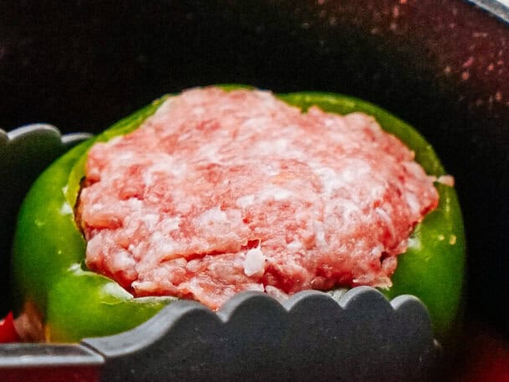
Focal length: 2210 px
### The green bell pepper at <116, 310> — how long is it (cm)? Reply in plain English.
In the real world, the longest dimension of the green bell pepper at <116, 310> is about 8.7 centimetres.

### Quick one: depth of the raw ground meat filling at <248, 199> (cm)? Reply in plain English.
The raw ground meat filling at <248, 199> is at a depth of 41.3 centimetres.

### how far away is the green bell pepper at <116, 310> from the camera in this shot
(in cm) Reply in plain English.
The distance between the camera and the green bell pepper at <116, 310> comes out to 41.4 centimetres.

